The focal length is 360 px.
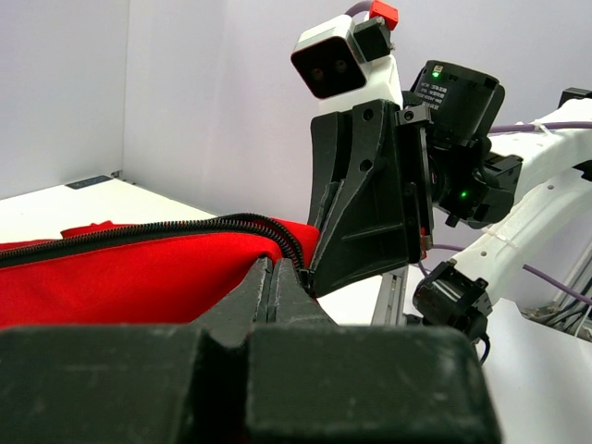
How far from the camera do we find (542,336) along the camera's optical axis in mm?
659

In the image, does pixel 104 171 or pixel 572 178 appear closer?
pixel 572 178

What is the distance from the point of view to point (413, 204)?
0.726 feet

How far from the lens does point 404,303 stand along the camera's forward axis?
66.5cm

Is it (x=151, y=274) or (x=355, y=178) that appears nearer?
(x=151, y=274)

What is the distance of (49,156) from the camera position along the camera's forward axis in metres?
0.73

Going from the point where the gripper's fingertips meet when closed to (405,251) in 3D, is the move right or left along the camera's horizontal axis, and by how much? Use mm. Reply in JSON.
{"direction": "right", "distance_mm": 77}

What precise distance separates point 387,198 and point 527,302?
2.268 feet

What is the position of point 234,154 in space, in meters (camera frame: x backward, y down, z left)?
(-0.822, -0.160, 0.123)

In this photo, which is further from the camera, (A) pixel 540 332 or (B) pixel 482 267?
(A) pixel 540 332

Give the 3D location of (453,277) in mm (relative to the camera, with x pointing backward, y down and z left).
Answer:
(-462, 67, -210)

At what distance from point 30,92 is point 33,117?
0.04 metres

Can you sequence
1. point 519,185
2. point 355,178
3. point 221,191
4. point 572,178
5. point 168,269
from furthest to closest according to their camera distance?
point 221,191
point 572,178
point 519,185
point 355,178
point 168,269

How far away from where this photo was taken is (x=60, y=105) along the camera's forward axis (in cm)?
71.4

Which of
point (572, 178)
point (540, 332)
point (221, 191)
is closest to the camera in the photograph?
point (572, 178)

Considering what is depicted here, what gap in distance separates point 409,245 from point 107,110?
0.82 metres

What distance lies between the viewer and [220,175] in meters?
0.85

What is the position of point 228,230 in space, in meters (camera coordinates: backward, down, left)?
(-0.156, 0.002, 0.026)

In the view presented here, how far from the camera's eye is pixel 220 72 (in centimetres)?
77.2

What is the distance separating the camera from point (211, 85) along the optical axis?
0.79 metres

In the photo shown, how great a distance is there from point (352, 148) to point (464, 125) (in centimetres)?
11.7

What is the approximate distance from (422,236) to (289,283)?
0.14 metres

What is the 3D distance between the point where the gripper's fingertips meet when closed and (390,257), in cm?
10.1

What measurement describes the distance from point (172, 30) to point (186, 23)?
0.122ft

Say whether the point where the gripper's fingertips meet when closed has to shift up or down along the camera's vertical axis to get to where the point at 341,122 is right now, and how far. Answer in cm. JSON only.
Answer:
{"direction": "up", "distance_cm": 8.3}

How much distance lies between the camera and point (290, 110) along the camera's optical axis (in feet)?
2.46

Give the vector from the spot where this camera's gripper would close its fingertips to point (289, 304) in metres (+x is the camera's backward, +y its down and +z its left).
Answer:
(0.056, 0.004, -0.005)
